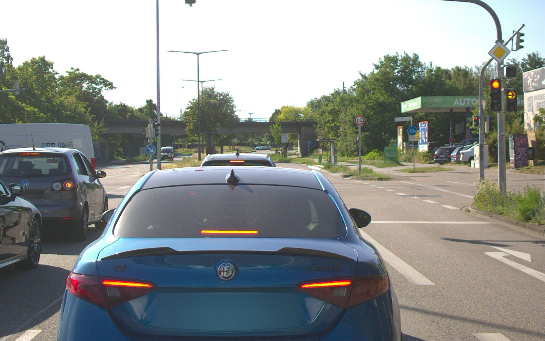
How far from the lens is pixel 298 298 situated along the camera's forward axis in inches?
180

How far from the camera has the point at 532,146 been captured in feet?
182

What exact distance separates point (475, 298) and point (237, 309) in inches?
244

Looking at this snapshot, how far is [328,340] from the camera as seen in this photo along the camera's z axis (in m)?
4.64

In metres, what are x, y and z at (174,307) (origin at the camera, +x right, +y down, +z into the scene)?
(-0.43, 0.63, 4.41)

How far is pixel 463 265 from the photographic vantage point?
13372 millimetres

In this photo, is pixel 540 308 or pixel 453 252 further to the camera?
pixel 453 252

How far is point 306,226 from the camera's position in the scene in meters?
5.04

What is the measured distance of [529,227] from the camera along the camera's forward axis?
1957 cm

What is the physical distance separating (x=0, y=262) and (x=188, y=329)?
7774 millimetres

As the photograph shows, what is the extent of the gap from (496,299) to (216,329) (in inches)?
247

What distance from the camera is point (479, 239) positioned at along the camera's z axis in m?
17.4

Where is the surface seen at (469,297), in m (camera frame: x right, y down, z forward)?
(2.11, 1.38, 10.33)

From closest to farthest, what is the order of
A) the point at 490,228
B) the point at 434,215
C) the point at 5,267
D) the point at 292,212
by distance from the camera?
the point at 292,212 → the point at 5,267 → the point at 490,228 → the point at 434,215

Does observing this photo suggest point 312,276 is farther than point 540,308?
No

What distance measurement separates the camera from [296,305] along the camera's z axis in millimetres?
4634

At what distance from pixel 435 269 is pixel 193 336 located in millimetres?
8691

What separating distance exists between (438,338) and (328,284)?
12.1 feet

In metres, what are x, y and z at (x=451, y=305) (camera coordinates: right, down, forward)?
(1.81, 1.38, 9.77)

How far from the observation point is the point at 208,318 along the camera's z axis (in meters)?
4.58

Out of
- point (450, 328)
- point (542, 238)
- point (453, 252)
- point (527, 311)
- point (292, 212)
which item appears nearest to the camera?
point (292, 212)

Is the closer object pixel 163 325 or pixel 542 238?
pixel 163 325

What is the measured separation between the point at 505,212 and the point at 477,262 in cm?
867
